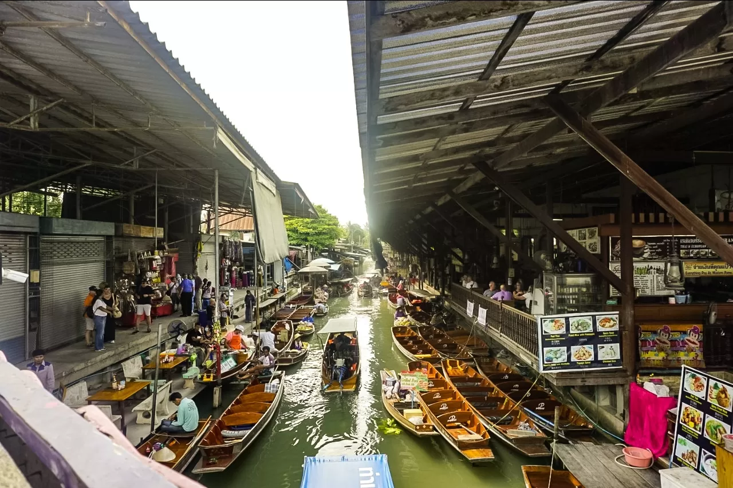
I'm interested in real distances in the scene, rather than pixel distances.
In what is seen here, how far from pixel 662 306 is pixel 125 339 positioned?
12.3m

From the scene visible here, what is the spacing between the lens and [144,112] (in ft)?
19.7

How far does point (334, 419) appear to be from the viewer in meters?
10.2

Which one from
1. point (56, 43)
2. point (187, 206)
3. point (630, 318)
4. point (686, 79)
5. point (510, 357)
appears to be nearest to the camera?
point (56, 43)

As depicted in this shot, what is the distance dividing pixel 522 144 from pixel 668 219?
3107 mm

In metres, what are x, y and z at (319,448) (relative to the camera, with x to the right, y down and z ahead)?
(-1.01, 4.43, 8.78)

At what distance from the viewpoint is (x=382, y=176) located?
8.62 metres

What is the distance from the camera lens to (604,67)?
14.0 feet

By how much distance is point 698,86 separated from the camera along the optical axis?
5.33m

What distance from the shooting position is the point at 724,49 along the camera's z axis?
154 inches

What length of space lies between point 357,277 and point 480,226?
34704 millimetres

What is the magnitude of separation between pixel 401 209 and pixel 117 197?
9.49 meters

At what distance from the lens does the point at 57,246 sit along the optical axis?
32.9ft

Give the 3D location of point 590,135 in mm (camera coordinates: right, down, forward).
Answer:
(2756, -1334, 5008)

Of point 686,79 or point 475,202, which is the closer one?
point 686,79

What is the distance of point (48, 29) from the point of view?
12.1ft

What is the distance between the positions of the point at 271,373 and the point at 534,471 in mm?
7781

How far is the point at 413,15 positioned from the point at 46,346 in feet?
36.4

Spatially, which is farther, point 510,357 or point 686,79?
point 510,357

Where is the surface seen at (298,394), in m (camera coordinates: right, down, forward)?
(-1.99, 4.39, 11.84)

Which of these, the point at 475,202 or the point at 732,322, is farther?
the point at 475,202

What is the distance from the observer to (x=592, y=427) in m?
7.87

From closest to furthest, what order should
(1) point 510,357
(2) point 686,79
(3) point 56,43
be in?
(3) point 56,43 < (2) point 686,79 < (1) point 510,357
